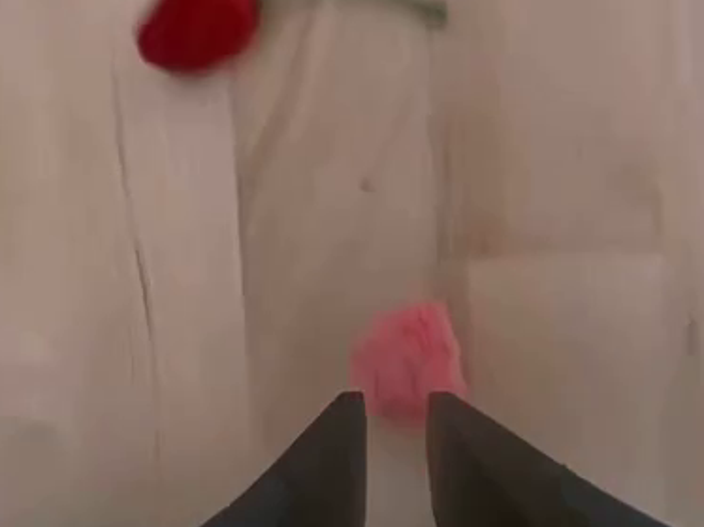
Question: How much should the hand move up or down, in its own frame, to line up with the stem?
A: up by 7.0 cm
B: down by 7.0 cm
Answer: A

Question: How far ahead of the fingertips, in the direction they point, is the stem?
A: 1.2 cm
B: 2.5 cm
C: 5.2 cm
D: 10.8 cm
Answer: C

Question: How far do I need to slide sideways to line up with the stem?
Answer: right by 0.8 cm

